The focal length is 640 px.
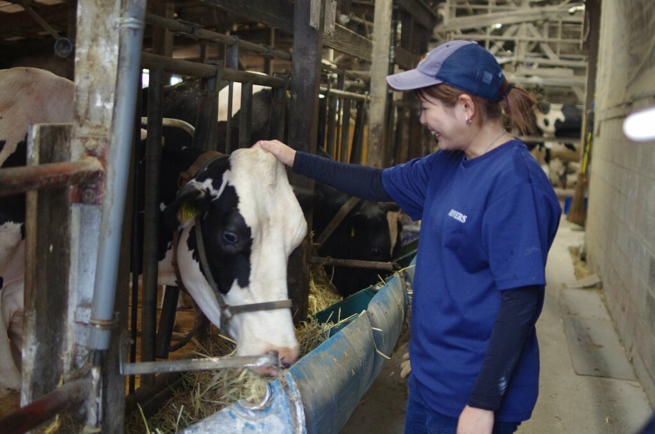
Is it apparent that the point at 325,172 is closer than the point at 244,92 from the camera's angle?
Yes

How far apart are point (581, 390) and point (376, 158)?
215cm

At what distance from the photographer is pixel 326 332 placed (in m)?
3.12

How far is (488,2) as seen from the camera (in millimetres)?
18094

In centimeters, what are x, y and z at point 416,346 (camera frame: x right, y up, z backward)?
(28, -41, -204)

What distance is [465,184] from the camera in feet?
6.12

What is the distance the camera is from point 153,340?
248 cm

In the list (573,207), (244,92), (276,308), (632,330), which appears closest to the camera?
(276,308)

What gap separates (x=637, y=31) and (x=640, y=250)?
81.9 inches

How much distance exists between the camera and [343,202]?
4461mm

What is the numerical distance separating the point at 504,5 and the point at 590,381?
51.5 ft

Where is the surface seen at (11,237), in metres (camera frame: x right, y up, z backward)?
(-1.21, -0.08, -2.47)

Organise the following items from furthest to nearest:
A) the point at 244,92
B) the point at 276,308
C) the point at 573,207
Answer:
the point at 573,207 → the point at 244,92 → the point at 276,308

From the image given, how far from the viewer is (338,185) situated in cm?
253

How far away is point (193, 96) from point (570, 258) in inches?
232

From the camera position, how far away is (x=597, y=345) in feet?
16.5

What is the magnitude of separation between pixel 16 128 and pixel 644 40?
15.2 feet

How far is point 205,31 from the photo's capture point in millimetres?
2551

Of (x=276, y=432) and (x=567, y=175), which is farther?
(x=567, y=175)

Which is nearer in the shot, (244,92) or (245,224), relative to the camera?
(245,224)

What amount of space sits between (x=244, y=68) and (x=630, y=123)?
3480mm

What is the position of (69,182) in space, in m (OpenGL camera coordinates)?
(-0.58, 0.08, -1.45)

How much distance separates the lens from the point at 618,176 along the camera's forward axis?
6109mm
